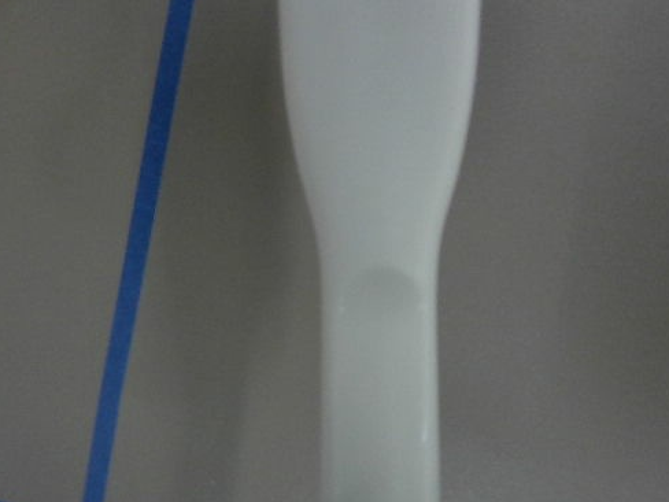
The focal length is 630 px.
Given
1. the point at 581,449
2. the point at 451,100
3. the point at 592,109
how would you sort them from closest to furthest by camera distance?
the point at 451,100 → the point at 592,109 → the point at 581,449

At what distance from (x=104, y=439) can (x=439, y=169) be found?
229 mm

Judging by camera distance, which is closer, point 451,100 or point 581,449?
point 451,100

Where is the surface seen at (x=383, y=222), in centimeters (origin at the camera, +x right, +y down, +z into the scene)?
(1.0, -0.6, 13.2)

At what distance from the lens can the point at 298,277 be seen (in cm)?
27.7

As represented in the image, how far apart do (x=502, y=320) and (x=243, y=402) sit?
120 mm

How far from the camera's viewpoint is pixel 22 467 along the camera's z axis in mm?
296

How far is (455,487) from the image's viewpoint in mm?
287

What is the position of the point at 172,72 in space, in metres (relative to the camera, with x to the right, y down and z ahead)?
(-0.069, -0.076, 0.267)

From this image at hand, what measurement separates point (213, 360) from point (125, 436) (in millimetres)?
56

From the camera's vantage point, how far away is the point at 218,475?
0.958ft

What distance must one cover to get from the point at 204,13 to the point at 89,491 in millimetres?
224

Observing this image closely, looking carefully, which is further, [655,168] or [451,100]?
[655,168]

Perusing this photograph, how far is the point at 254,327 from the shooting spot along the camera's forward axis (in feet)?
0.923

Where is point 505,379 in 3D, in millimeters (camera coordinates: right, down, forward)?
(74, 56, 280)

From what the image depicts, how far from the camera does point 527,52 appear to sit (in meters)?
0.259

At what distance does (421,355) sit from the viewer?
0.133 m

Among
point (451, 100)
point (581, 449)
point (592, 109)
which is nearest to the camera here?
point (451, 100)

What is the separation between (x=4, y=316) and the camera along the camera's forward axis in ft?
0.938

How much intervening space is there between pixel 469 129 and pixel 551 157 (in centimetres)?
3.6

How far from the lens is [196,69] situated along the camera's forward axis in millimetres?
266

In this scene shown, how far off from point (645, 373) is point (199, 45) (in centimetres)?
23.6

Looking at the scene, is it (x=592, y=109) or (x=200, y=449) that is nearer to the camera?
(x=592, y=109)
